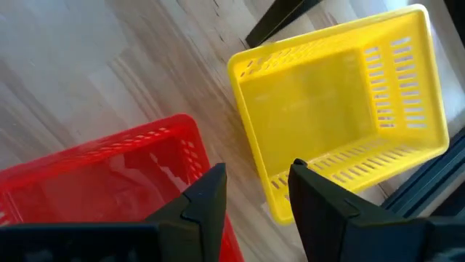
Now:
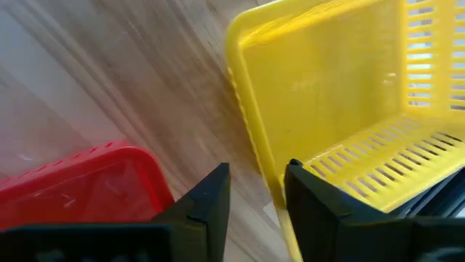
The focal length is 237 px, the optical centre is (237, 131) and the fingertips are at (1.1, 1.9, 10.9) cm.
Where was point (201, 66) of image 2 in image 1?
[213, 94]
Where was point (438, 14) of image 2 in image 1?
[384, 58]
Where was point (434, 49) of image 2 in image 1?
[388, 82]
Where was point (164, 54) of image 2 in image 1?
[189, 86]
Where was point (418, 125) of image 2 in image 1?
[387, 140]
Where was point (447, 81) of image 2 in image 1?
[401, 105]
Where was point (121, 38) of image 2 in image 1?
[164, 77]
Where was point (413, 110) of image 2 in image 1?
[383, 130]
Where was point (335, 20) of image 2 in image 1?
[309, 65]
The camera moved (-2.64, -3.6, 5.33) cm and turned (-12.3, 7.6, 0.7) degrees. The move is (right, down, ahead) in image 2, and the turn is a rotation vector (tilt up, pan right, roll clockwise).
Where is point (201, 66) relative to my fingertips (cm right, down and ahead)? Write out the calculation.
In image 1: (213, 94)
Lens distortion: small
Corrected for the turn = (213, 94) rotated by (12.3, -7.6, -0.7) degrees = (177, 38)
Disparity in y = 38 - 66 = -28 px
Pixels from centre = 38 - 131 = -93 px
Depth = (focal length * move down - pixels from centre * move ahead) / disparity = (237 * (-3.6) - (-93) * 5.33) / (-28) = (-853.2 - (-495.69)) / (-28) = -357.51 / (-28) = 12.8 cm
Right of the camera = (x - centre x) * depth / focal length = (201 - 237) * 12.8 / 237 = -1.9 cm
Down from the camera = (y - centre y) * depth / focal length = (66 - 131) * 12.8 / 237 = -3.5 cm
Offset = (right, down, depth) - fingertips = (-1.9, -3.5, 12.8) - (1.1, 1.9, 10.9) = (-3.0, -5.4, 1.9) cm
Between the fingers? no
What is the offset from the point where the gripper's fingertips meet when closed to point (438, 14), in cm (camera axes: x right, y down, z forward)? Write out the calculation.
In image 1: (384, 58)
Lens distortion: small
Corrected for the turn = (384, 58) rotated by (12.3, -7.6, -0.7) degrees = (353, 4)
Disparity in x = 353 - 438 = -85 px
Pixels from centre = 353 - 237 = 116 px
Depth = (focal length * move right - pixels from centre * move ahead) / disparity = (237 * (-2.64) - 116 * 5.33) / (-85) = (-625.68 - 618.28) / (-85) = -1243.96 / (-85) = 14.6 cm
Right of the camera ~ 12.6 cm
Down from the camera ~ -7.3 cm
Offset = (right, down, depth) - fingertips = (12.6, -7.3, 14.6) - (1.1, 1.9, 10.9) = (11.5, -9.2, 3.7) cm
Between the fingers? no
